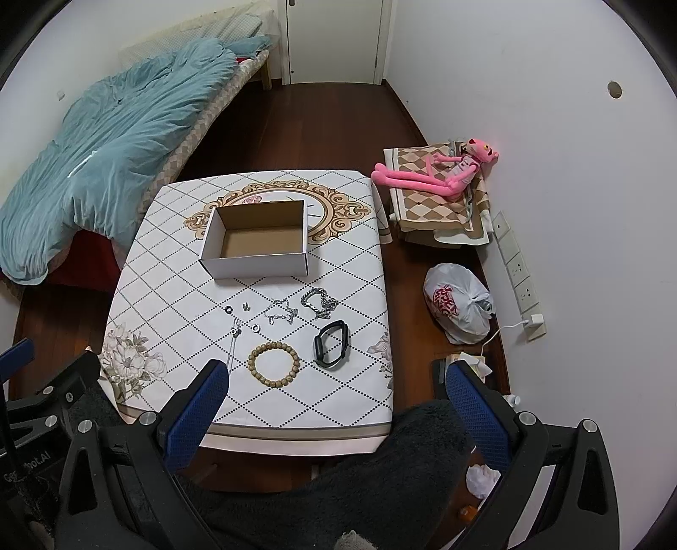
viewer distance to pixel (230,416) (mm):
346
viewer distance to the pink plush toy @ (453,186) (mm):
754
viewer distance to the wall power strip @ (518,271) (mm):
691
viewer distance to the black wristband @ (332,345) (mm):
407
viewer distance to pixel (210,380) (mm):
87
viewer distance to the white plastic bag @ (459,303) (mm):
736
